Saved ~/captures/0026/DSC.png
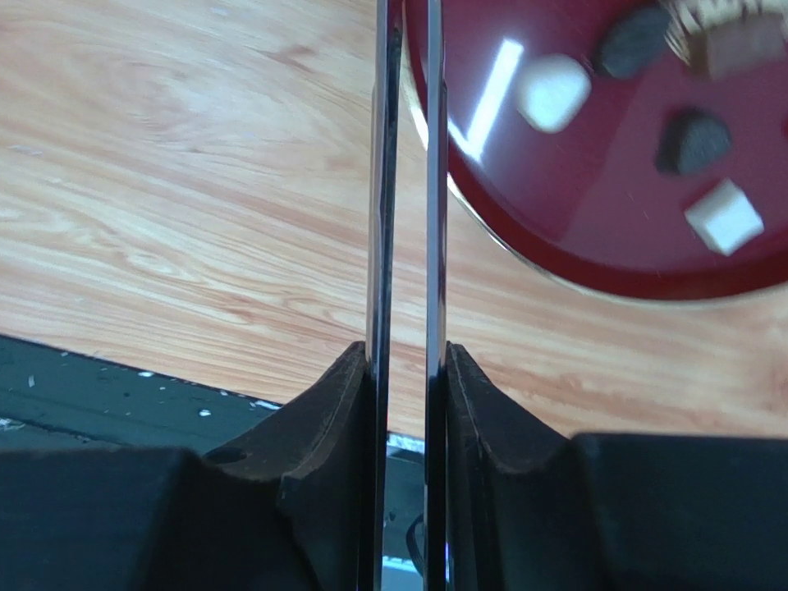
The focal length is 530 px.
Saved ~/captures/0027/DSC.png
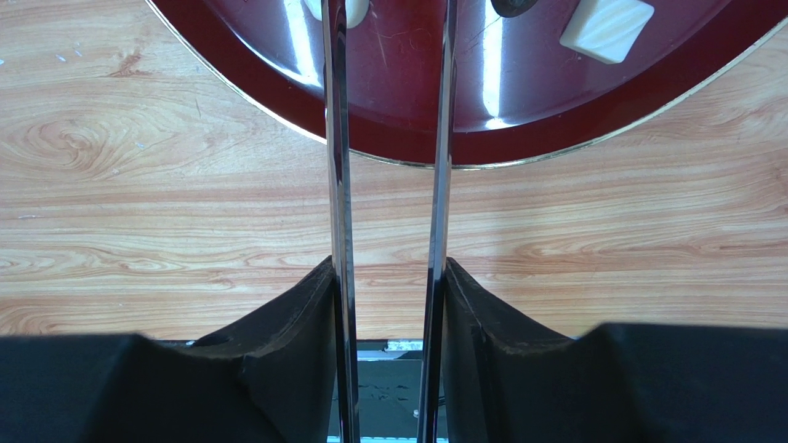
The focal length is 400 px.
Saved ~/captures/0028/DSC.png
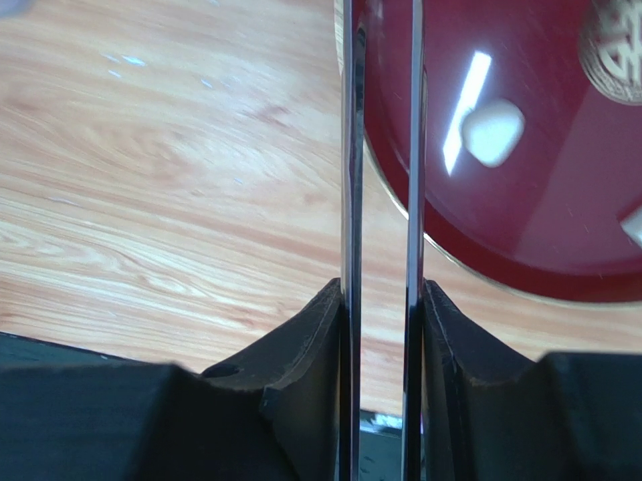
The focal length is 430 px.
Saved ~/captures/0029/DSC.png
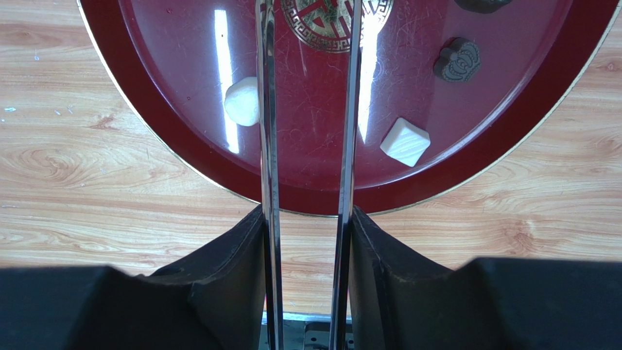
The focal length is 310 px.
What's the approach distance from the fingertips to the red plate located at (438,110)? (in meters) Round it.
0.10 meters.
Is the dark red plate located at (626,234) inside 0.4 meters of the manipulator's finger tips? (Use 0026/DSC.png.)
Yes.
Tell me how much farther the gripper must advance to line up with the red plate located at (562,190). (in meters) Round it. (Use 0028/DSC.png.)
0.10 meters.
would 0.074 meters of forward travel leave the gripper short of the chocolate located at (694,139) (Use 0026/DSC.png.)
Yes.
